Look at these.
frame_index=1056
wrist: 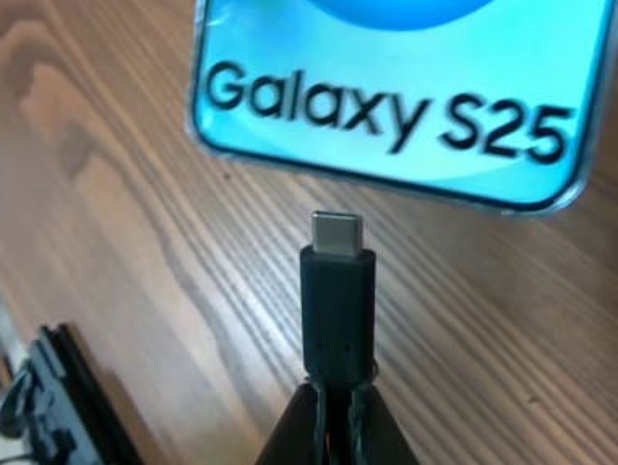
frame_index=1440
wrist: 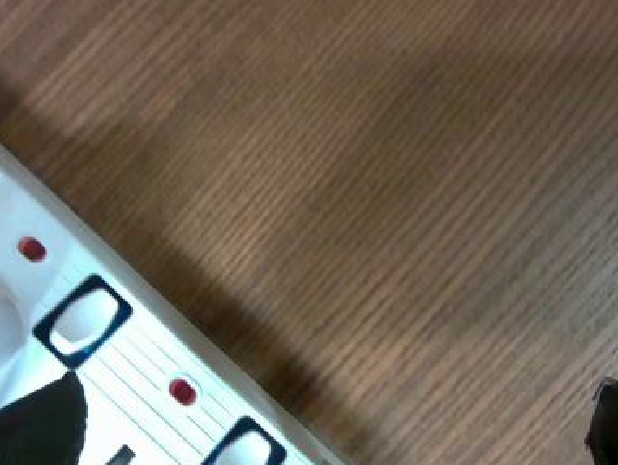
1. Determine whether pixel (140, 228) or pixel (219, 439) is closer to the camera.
Closer: pixel (219, 439)
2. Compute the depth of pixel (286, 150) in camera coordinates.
Maybe 15.8 cm.
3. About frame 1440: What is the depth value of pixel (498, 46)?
Roughly 15.4 cm from the viewpoint.
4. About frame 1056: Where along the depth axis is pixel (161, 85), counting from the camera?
Pixel (161, 85) sits about 35.4 cm away.
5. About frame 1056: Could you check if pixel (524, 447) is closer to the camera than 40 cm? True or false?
true
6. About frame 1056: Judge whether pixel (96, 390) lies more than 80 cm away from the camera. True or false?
false
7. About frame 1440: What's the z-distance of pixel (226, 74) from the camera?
The depth is 16.1 cm.
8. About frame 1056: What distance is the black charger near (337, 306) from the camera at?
9.1 cm from the camera.
